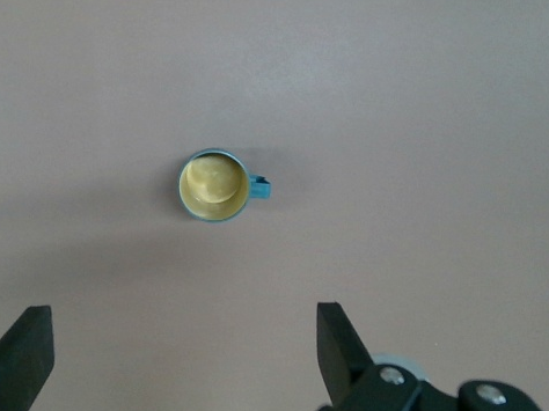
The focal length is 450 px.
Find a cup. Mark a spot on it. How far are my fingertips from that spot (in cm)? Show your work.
Where the fingertips would meet: pixel (185, 312), depth ≈ 16.4 cm
Cup: pixel (218, 186), depth ≈ 59.3 cm
Ahead = object depth − fingertip depth = 59.3 − 16.4 = 42.9 cm
Right of the fingertips ≈ 1.5 cm
Down from the fingertips ≈ -0.9 cm
Distance = √(ahead² + right² + down²) = √(42.9² + 1.5² + (-0.9)²) = 42.9 cm
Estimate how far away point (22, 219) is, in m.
0.599
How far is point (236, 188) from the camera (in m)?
0.590
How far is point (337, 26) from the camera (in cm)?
58.2
